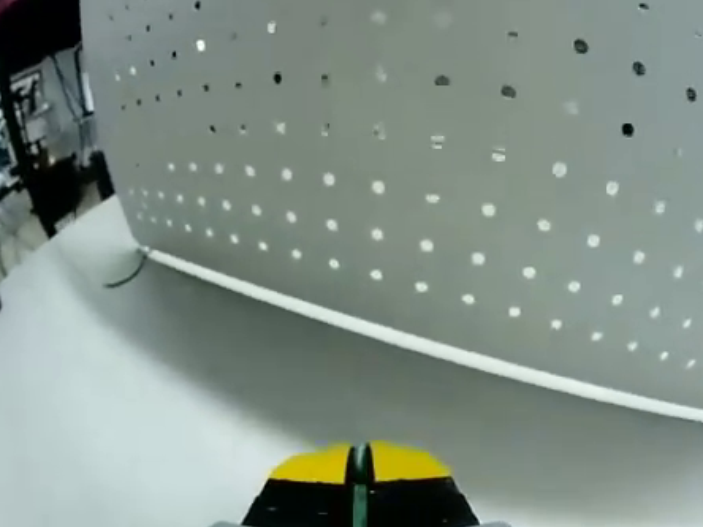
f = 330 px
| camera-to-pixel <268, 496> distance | 2.6 inches |
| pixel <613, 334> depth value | 5.3 inches |
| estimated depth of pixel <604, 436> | 5.4 inches |
